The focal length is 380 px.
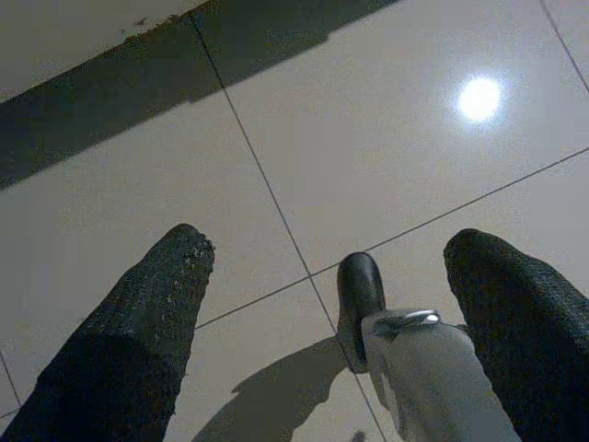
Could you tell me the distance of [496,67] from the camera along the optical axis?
25.05 inches

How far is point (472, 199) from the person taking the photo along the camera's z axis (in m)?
0.63

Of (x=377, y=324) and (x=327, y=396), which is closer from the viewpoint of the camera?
(x=377, y=324)

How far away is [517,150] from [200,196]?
54.8cm

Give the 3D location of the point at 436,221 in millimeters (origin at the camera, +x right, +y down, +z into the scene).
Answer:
(234, 3, 625)

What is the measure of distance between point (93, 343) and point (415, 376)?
0.23 meters

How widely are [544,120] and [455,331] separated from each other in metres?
0.52

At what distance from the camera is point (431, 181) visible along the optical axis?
2.065 feet

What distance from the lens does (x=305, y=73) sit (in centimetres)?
64.6

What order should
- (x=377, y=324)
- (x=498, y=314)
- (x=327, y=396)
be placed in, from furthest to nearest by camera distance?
(x=327, y=396) → (x=377, y=324) → (x=498, y=314)

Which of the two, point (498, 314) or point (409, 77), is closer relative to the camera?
point (498, 314)

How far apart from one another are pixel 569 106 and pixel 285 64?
48.6 cm

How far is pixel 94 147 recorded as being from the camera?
0.67m

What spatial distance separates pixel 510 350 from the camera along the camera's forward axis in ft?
0.24

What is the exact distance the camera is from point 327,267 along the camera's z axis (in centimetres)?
63.1

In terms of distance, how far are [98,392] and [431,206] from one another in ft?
2.05

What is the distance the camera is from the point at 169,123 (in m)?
0.66

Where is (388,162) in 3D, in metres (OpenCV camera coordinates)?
(0.156, -0.097, 0.634)

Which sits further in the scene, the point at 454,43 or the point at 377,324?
the point at 454,43

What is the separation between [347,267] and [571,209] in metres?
0.39

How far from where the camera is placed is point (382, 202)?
631 millimetres

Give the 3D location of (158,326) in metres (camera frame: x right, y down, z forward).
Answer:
(-0.026, 0.020, 0.070)

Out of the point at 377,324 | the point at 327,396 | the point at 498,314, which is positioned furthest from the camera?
the point at 327,396
